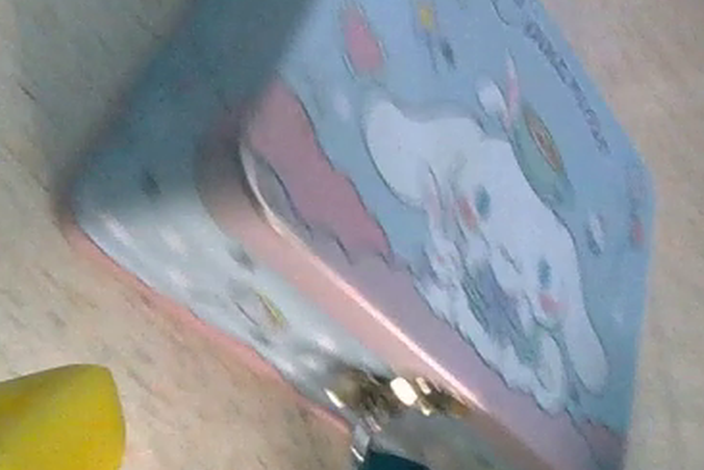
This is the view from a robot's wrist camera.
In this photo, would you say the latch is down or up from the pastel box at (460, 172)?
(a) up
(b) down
(b)
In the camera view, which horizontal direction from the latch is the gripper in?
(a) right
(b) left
(a)
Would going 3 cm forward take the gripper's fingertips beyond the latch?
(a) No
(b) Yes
(a)
